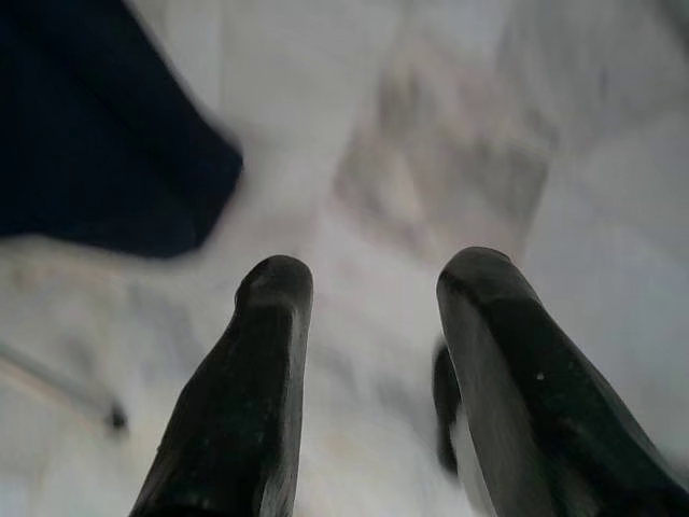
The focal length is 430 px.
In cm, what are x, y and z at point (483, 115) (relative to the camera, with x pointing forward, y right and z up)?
(65.5, 20.9, 22.5)

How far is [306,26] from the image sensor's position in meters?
0.780

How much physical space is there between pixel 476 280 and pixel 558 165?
0.644 metres

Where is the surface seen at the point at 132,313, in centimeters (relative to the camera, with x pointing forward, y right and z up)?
(66.7, -33.0, -7.7)

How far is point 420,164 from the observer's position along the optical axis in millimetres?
650

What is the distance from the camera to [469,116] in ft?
2.153

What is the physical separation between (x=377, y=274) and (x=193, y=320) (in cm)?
28.0

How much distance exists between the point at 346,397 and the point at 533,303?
568mm

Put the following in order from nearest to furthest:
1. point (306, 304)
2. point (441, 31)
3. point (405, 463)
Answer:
point (306, 304) < point (405, 463) < point (441, 31)

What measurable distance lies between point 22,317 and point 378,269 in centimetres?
61.5

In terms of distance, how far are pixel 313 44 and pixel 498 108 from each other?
1.127ft

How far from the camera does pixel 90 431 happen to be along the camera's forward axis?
634mm

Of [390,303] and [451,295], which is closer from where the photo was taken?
[451,295]

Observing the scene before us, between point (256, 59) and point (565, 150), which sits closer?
point (565, 150)

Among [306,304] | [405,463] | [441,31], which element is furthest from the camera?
[441,31]

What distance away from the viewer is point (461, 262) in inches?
3.70

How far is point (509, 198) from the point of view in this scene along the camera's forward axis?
0.633 m

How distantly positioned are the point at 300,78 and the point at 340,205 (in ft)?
0.846

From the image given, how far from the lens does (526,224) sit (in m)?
0.626

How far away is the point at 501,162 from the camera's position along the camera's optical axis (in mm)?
641

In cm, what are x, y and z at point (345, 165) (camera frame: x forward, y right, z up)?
(66.5, -0.2, 15.1)

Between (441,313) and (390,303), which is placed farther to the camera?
(390,303)

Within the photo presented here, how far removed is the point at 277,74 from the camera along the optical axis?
759 mm
